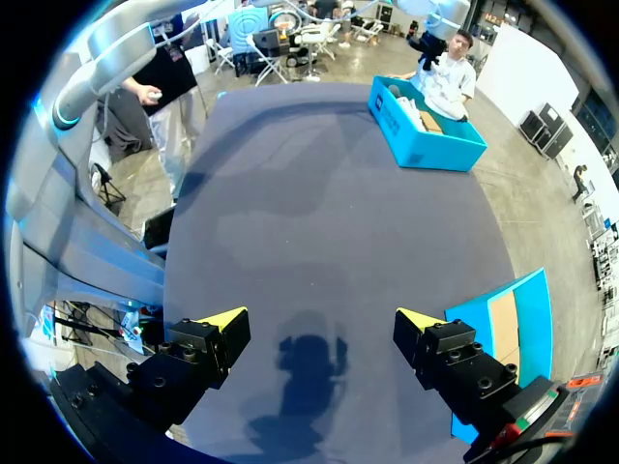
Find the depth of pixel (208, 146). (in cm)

55 cm

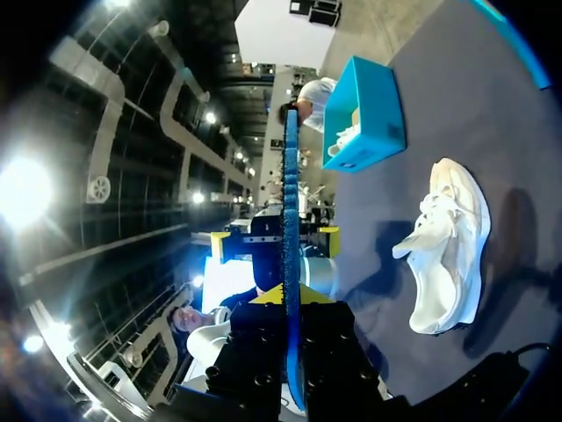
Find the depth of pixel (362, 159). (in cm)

55 cm

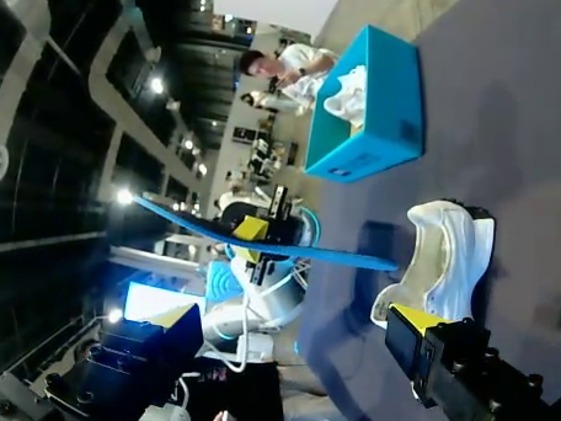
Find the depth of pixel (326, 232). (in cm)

89 cm

